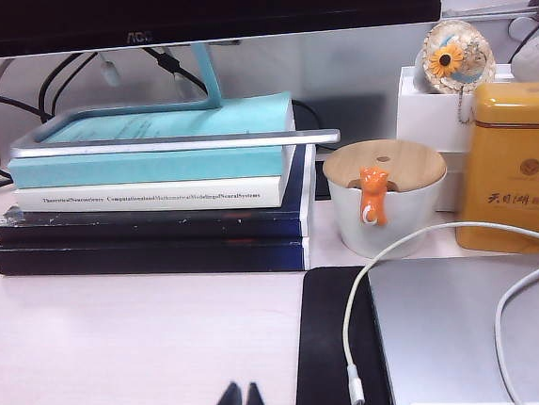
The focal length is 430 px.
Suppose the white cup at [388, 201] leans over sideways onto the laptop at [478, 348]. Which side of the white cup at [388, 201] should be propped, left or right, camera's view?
right

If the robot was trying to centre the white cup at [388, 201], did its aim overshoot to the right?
no

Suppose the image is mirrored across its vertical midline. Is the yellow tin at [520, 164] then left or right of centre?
left

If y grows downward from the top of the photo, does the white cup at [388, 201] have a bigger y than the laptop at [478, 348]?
no

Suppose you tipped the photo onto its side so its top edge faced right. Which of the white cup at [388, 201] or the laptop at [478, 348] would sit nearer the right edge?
the white cup

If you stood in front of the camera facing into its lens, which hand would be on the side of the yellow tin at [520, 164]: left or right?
left

